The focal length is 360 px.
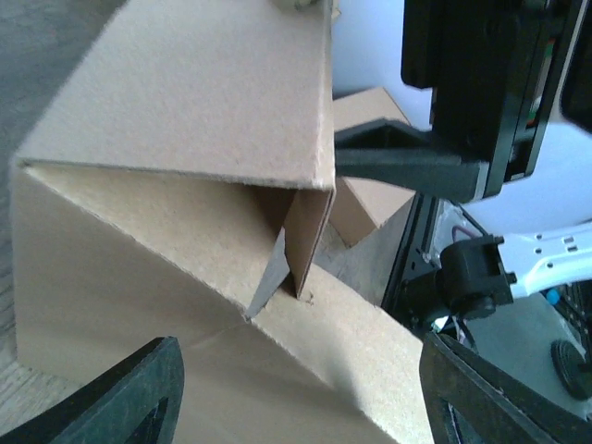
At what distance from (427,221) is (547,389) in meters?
0.38

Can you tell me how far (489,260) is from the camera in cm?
41.0

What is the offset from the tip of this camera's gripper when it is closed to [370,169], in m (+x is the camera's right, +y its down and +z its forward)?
(0.028, -0.057, 0.051)

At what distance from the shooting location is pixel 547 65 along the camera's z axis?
0.13 m

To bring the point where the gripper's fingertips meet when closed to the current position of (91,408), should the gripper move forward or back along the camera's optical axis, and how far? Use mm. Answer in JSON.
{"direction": "back", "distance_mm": 37}

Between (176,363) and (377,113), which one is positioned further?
(377,113)

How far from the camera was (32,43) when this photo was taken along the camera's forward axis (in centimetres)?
37.1

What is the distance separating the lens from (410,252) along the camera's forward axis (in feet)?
1.87

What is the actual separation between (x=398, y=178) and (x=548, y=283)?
33.7cm

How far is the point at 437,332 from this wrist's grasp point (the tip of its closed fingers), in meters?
0.49

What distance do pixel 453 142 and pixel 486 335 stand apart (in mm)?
559

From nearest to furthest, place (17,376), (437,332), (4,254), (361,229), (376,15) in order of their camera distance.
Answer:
(17,376)
(4,254)
(361,229)
(437,332)
(376,15)

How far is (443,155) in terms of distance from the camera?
150 millimetres

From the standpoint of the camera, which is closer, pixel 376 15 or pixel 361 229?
pixel 361 229

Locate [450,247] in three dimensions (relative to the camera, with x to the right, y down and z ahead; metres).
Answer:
(0.185, 0.027, 0.442)

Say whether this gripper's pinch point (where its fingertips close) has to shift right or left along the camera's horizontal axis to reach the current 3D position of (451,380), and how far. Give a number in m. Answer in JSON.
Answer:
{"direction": "right", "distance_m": 0.032}

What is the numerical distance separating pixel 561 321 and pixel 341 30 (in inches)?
30.60

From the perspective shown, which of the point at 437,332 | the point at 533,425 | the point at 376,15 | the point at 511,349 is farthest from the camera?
the point at 511,349

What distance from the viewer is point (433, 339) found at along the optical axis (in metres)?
0.09

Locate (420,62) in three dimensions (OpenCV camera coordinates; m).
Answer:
(0.055, -0.074, 0.164)

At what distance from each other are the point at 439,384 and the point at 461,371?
0.045ft

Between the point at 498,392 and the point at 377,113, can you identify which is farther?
the point at 377,113

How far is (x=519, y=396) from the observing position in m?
0.06

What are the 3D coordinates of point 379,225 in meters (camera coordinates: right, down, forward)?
(0.103, 0.000, 0.467)

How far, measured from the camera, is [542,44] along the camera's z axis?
12.5 centimetres

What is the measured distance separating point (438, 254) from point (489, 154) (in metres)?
0.51

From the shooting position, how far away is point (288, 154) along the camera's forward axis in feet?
0.31
